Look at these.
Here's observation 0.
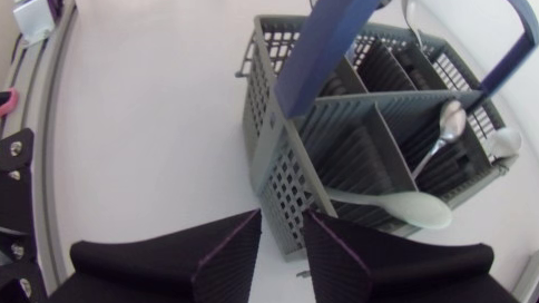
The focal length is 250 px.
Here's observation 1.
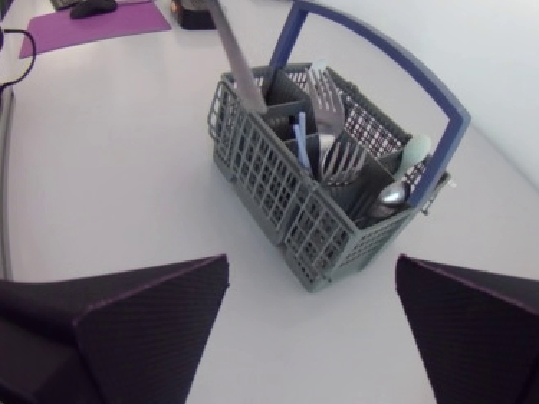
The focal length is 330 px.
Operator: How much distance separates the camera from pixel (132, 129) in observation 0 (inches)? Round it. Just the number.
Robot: 9
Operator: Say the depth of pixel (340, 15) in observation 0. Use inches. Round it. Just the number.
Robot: 3
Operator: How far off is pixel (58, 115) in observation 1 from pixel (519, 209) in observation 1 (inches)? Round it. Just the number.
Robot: 31
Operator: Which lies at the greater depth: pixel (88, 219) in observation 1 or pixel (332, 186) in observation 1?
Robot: pixel (88, 219) in observation 1
